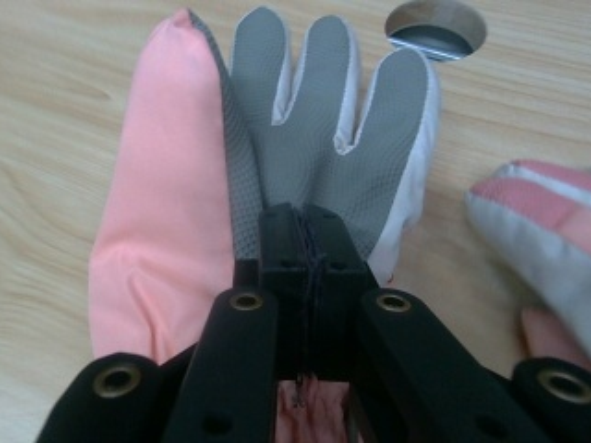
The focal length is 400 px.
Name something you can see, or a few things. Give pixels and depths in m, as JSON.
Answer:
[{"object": "pink-and-grey glove", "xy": [309, 130], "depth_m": 0.157}]

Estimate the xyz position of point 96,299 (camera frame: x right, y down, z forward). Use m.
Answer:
(-0.071, 0.028, 0.137)

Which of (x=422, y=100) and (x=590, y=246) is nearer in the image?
(x=590, y=246)

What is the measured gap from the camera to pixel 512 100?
19.2cm

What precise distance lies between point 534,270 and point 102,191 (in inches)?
6.54

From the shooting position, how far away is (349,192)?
136mm

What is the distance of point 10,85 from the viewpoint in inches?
8.32

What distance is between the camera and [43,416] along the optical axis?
13.3cm

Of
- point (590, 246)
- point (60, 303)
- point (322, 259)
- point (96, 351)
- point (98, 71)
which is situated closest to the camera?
point (322, 259)

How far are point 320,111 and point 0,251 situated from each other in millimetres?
150

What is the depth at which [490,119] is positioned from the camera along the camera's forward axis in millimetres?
188

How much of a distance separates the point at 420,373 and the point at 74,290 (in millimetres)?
144

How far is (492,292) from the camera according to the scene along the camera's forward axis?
0.151 metres

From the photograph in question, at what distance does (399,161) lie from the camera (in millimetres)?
133

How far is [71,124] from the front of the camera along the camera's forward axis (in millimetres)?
196

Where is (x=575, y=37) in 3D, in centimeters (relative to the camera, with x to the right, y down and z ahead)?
(13.5, -9.0, 20.9)

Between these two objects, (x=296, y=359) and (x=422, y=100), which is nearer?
(x=296, y=359)

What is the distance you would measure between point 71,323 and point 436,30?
231mm
